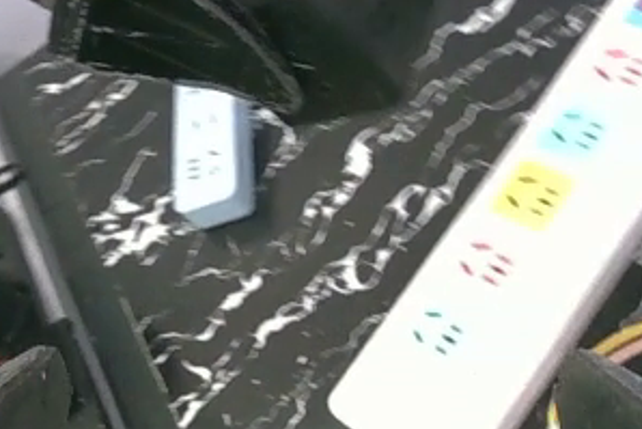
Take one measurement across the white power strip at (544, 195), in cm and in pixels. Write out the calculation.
Actual size ~ 8.3 cm
Opposite edges: (495, 162), (632, 256)
Apparent size = sqrt((632 - 495)**2 + (256 - 162)**2) = 166 px
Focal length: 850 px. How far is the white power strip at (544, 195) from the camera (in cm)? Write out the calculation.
Distance = focal length * actual size / apparent size = 850 * 8.3 / 166 = 42.5 cm
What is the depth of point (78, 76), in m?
0.678
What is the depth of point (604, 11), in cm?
48.8
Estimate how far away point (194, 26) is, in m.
0.268
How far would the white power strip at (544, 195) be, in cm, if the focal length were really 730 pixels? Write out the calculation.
Distance = focal length * actual size / apparent size = 730 * 8.3 / 166 = 36.5 cm
